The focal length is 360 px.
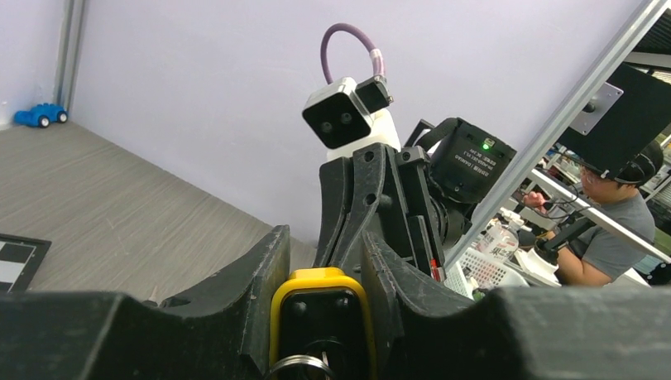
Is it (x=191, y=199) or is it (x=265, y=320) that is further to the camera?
(x=191, y=199)

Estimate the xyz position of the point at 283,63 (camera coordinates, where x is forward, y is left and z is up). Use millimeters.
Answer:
(763, 112, 271)

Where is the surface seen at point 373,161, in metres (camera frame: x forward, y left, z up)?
(0.232, -0.024, 0.018)

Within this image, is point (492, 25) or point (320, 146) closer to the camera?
point (492, 25)

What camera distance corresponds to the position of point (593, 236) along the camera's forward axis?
1358mm

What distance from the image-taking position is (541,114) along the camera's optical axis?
73.3cm

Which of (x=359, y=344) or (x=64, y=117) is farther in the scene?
(x=64, y=117)

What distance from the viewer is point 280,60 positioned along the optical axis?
762 mm

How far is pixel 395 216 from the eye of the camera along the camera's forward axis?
8.91 inches

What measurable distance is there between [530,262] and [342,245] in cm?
134.2

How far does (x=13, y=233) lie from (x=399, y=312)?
70.1 cm

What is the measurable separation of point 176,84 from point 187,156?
0.555ft

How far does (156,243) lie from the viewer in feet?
2.188

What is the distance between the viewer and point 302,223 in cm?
90.0

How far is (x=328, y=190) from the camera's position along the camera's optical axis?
0.245 metres

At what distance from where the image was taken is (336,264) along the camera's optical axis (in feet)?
0.636

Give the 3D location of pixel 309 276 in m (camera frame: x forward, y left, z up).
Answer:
(0.109, 0.008, -0.027)

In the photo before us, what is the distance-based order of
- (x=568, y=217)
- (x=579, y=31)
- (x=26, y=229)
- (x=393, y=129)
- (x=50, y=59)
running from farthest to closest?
(x=568, y=217)
(x=50, y=59)
(x=579, y=31)
(x=26, y=229)
(x=393, y=129)

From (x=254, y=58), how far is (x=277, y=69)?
5.6 cm

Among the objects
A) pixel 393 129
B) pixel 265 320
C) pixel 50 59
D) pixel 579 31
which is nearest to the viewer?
pixel 265 320

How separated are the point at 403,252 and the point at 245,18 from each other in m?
0.691

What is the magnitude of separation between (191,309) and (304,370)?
45 millimetres

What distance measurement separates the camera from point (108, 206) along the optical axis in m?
0.683
